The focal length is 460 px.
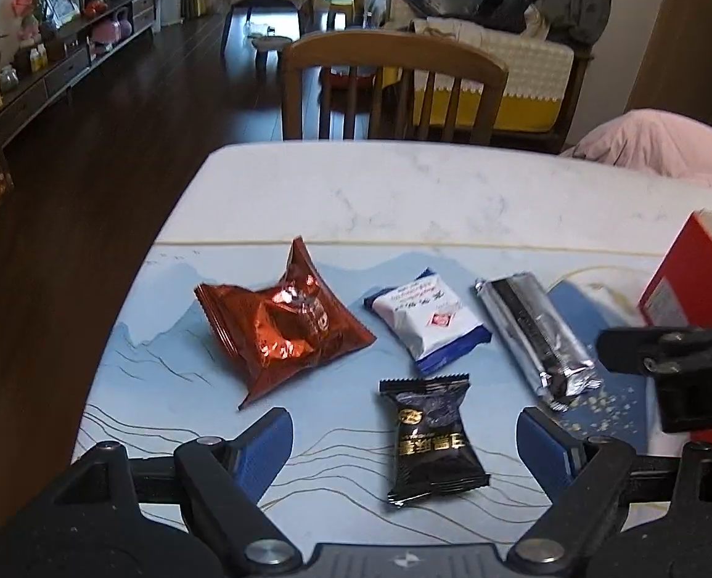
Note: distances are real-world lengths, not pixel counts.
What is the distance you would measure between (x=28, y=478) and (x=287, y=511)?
1.09 meters

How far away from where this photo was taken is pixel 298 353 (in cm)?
27.5

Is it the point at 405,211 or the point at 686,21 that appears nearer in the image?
the point at 405,211

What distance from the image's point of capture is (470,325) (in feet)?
1.03

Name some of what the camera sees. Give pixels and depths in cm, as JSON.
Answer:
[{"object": "red open-topped box", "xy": [675, 276], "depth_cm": 30.6}, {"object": "blue patterned mat", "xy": [163, 374], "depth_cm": 29.1}, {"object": "wooden chair", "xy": [394, 48], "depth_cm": 81.9}, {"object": "black packet", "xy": [435, 440], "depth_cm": 24.0}, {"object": "long silver packet", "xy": [536, 335], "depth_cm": 30.5}, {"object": "white-and-blue packet", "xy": [429, 319], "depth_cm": 31.4}]

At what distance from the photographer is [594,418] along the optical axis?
28.1 cm

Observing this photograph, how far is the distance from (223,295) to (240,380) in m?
0.06

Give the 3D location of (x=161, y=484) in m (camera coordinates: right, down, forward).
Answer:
(-0.043, 0.041, 0.087)

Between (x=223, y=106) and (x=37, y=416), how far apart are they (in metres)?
1.84

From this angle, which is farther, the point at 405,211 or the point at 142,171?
the point at 142,171

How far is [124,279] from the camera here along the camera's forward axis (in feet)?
4.49

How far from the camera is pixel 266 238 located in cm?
39.3

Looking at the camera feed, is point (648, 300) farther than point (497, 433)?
Yes

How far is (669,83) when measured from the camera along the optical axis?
1.81 m

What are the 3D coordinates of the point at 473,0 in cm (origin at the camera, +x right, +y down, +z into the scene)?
(57.1, -152.2, 202.1)

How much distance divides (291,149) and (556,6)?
1.78 metres

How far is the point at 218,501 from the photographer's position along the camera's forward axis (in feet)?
0.24

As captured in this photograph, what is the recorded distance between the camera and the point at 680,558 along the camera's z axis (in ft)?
0.15
